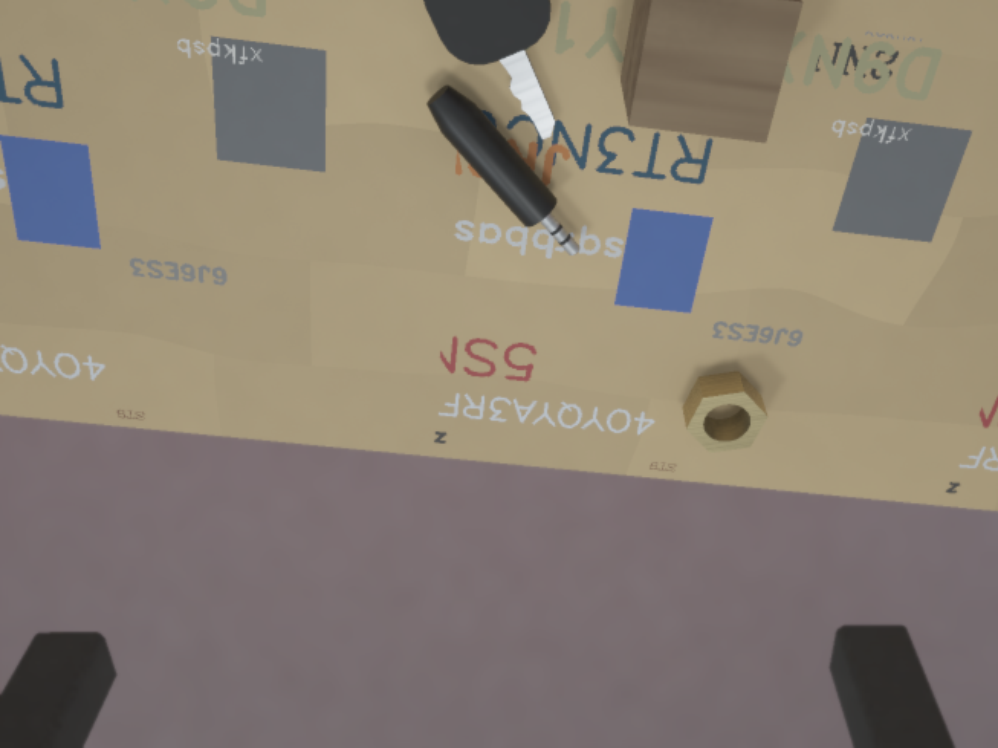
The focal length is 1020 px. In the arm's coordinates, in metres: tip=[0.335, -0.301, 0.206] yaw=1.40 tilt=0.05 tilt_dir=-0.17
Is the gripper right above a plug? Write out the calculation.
Plug: at (497, 162)
Going straight down, the gripper lands at: (508, 175)
Offset right in the image ≈ -0.003 m
Offset up in the image ≈ 0.004 m
Image right, in the arm's axes = (cos(yaw), sin(yaw)) = (cos(1.40), sin(1.40)) = (0.170, 0.985)
Image up, in the arm's axes = (-sin(yaw), cos(yaw)) = (-0.985, 0.170)
Move = offset right × image right + offset up × image up = -0.003 × (0.170, 0.985) + 0.004 × (-0.985, 0.170) = (-0.004, -0.002) m
New position = tip + move = (0.335, -0.301) + (-0.004, -0.002) = (0.331, -0.303) m
Length of the move = √((-0.004)² + (-0.002)²) = 0.004 m
Lined up (within 0.02 m)? 0.004 < 0.02, so yes
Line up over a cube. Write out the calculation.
Cube: at (708, 46)
Going straight down, the gripper lands at: (508, 175)
Offset right in the image ≈ 0.040 m
Offset up in the image ≈ 0.036 m
Image right, in the arm's axes = (cos(yaw), sin(yaw)) = (cos(1.40), sin(1.40)) = (0.170, 0.985)
Image up, in the arm's axes = (-sin(yaw), cos(yaw)) = (-0.985, 0.170)
Move = offset right × image right + offset up × image up = 0.040 × (0.170, 0.985) + 0.036 × (-0.985, 0.170) = (-0.029, 0.046) m
New position = tip + move = (0.335, -0.301) + (-0.029, 0.046) = (0.306, -0.255) m
Length of the move = √((-0.029)² + 0.046²) = 0.054 m
Lined up before moving (within 0.02 m)? 0.054 ≥ 0.02, so no
